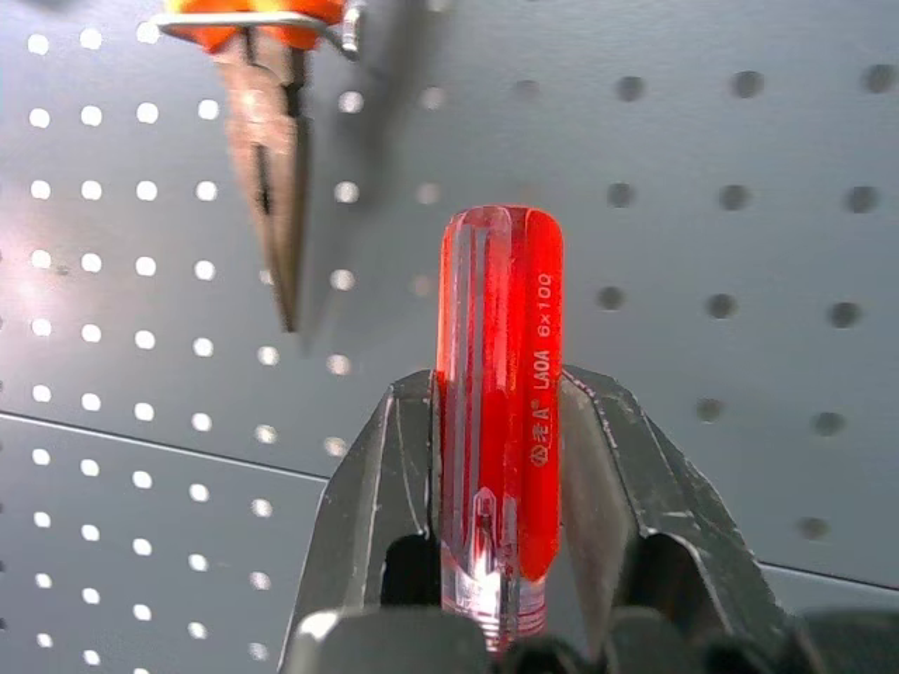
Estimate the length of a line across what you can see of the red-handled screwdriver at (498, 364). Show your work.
Physical size ≈ 7.6 cm
Edges: (494, 645), (501, 205)
Size in pixels = √((501 − 494)² + (645 − 205)²) = 440 px
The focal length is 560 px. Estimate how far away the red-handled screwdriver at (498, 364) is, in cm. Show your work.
Distance = focal length × physical size ÷ size in pixels = 560 × 7.6 ÷ 440 = 9.7 cm
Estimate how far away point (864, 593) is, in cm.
13.6
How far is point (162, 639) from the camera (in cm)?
18.5
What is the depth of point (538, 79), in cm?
14.2
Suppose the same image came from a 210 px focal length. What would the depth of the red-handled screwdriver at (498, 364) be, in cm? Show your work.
Distance = focal length × physical size ÷ size in pixels = 210 × 7.6 ÷ 440 = 3.6 cm
